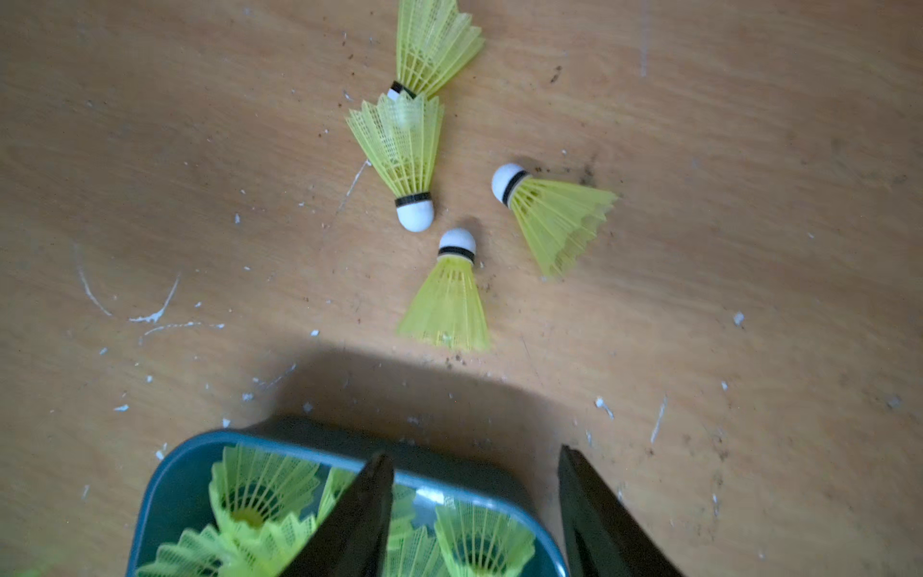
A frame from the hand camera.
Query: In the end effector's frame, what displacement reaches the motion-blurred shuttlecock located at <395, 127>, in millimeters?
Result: left 48, then up 80, then forward 178
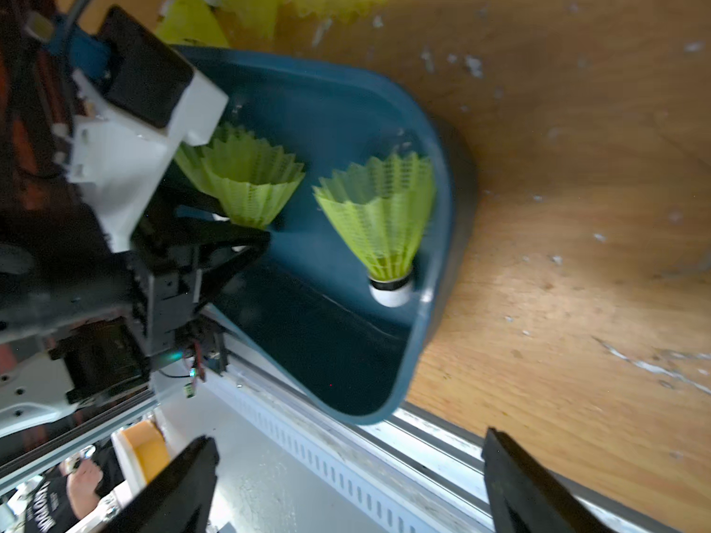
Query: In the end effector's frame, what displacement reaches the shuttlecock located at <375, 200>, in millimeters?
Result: right 15, then up 53, then forward 71
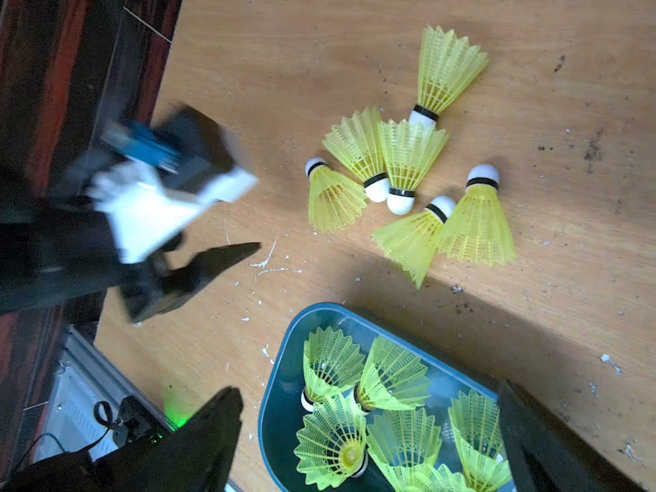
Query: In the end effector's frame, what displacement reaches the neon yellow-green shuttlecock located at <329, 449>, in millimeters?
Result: left 29, then down 183, then forward 85
